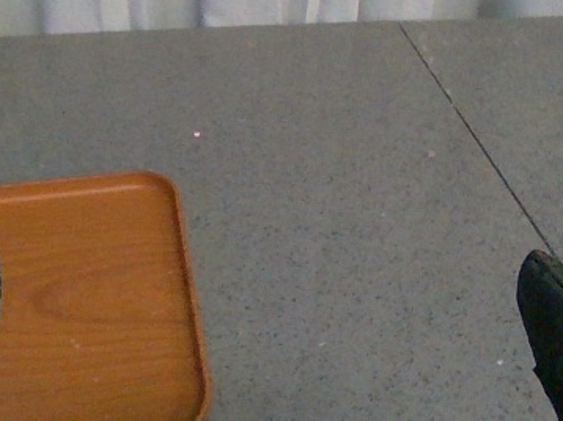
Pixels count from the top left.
The brown wood-grain tray near <98, 374> is located 0.282 m from the end effector's fingertips.
